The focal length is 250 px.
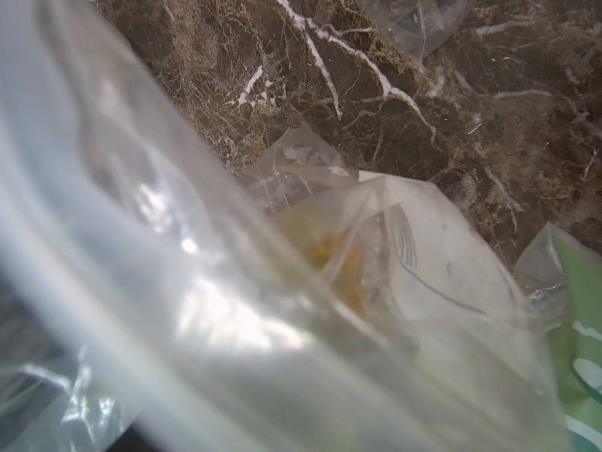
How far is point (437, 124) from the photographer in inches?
9.42

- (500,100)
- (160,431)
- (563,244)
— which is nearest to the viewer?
(160,431)

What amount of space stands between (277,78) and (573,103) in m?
0.252

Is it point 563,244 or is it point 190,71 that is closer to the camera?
point 563,244

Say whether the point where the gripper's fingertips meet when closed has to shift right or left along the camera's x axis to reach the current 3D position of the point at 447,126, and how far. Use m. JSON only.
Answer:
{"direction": "right", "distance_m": 0.138}

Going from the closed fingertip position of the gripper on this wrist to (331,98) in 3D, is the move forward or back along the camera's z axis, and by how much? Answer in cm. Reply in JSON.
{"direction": "forward", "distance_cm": 14.8}

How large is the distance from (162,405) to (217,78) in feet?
0.844

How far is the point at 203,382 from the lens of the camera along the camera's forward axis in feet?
0.279

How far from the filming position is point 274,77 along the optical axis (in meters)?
0.244

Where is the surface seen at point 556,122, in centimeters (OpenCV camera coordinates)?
(21.3, -8.2, 23.3)

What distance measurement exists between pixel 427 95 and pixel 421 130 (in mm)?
28

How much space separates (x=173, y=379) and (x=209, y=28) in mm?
285

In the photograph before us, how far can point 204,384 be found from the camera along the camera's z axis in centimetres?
8.5

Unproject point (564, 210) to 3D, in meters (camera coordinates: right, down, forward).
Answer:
(0.226, -0.012, 0.240)

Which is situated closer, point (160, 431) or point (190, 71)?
point (160, 431)

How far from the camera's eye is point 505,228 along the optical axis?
0.245 metres

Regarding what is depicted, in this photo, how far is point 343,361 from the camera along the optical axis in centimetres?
15.1

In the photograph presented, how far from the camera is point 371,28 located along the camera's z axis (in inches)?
9.21

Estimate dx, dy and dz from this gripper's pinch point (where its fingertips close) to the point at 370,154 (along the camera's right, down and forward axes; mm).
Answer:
(72, -113, 151)

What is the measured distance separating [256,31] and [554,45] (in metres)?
0.254

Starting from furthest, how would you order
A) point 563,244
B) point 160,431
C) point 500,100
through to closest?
point 500,100 > point 563,244 > point 160,431

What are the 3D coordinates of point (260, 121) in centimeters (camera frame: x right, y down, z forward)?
(-4.2, -9.7, 25.0)

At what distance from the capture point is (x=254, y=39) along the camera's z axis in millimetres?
242

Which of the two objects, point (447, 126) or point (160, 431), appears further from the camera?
point (447, 126)

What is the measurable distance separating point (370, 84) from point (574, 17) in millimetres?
160

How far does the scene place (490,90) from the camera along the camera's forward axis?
0.766ft

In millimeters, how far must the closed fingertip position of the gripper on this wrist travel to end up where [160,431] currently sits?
45
